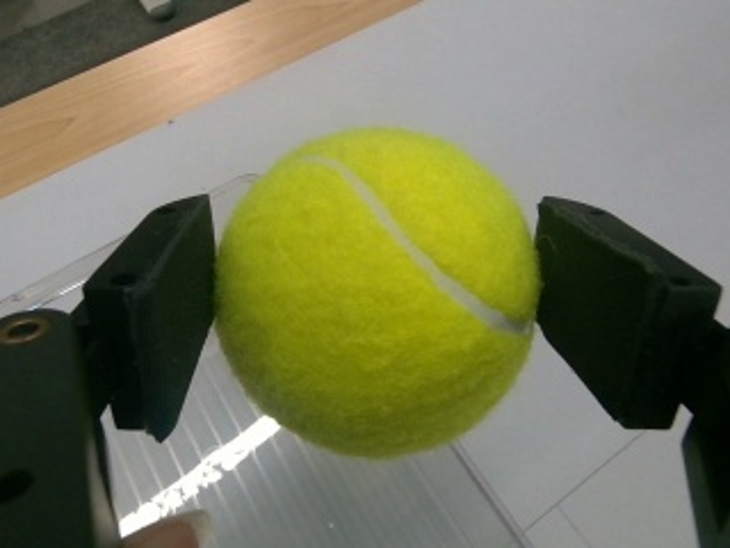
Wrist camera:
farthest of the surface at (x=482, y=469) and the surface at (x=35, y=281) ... the surface at (x=35, y=281)
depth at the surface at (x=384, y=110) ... 317 mm
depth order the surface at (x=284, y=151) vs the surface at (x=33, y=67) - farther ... the surface at (x=33, y=67)
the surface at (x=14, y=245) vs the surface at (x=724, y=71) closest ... the surface at (x=14, y=245)
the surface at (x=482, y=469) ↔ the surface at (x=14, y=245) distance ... 273 mm
